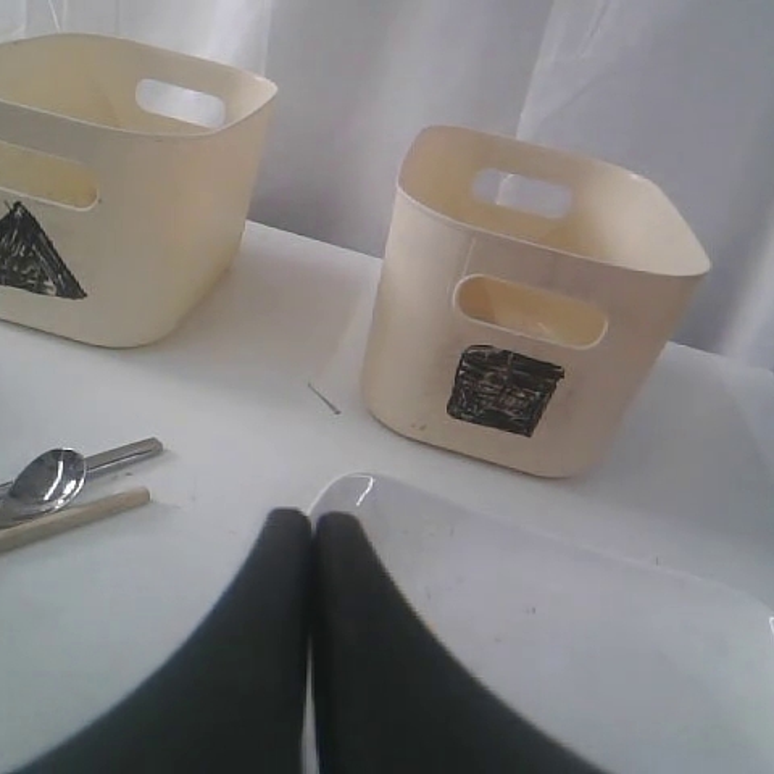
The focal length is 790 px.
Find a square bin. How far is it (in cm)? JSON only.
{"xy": [526, 308], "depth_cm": 44.7}
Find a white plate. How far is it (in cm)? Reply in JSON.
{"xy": [574, 647], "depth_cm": 37.3}
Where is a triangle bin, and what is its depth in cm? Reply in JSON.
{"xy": [92, 200], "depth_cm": 47.6}
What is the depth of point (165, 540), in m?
0.387
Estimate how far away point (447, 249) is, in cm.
40.2
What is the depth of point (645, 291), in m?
0.386
